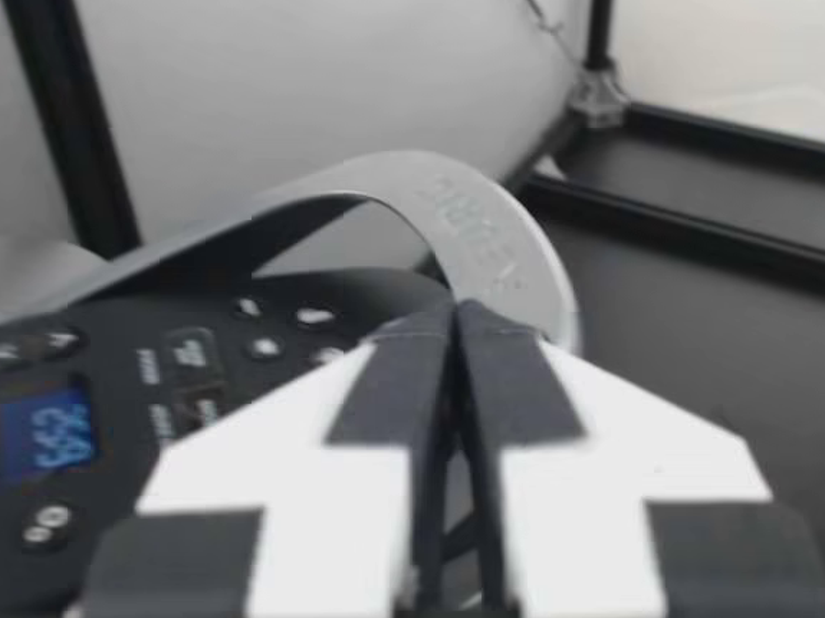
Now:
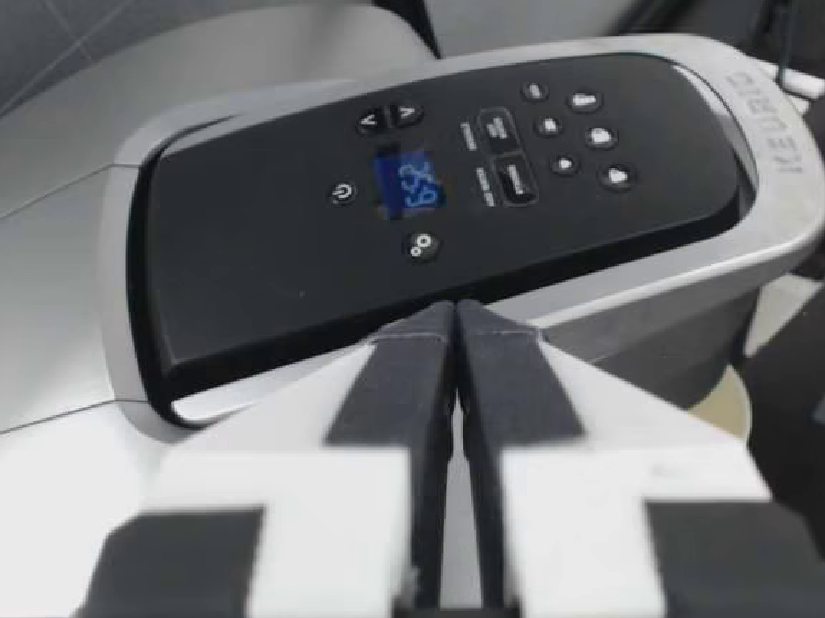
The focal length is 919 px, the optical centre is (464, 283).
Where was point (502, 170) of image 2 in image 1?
[192, 407]
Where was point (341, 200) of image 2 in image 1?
out of view
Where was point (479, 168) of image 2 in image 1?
[158, 406]
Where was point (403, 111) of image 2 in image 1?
[55, 338]
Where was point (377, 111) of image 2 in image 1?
[17, 340]
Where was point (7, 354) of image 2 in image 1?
out of view
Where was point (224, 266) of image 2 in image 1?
out of view
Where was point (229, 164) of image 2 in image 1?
out of view
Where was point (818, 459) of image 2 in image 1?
out of view
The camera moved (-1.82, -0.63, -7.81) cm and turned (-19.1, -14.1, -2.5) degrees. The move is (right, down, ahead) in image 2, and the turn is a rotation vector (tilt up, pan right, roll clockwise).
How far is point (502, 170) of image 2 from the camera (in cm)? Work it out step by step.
In image 1: (192, 407)
Lens distortion: small
Without the rotation = (192, 407) rotated by (19.1, 14.1, 2.5) degrees = (427, 90)
Disparity in y = 90 − 170 = -80 px
Pixels from centre = 90 − 283 = -193 px
Depth = (focal length × move down − pixels from centre × move ahead) / disparity = (919 × (-0.63) − (-193) × (-7.81)) / (-80) = (-578.97 − 1507.33) / (-80) = -2086.3 / (-80) = 26.1 cm
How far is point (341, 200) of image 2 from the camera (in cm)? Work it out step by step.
In image 1: out of view, so can't triangulate
Depth ≈ 26.7 cm
